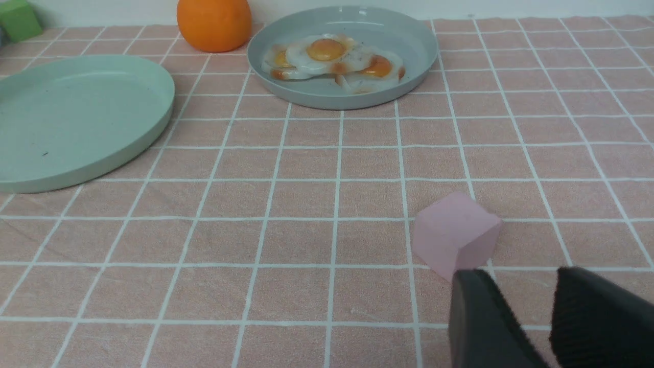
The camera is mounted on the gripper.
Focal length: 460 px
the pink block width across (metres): 0.052
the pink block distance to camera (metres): 0.257
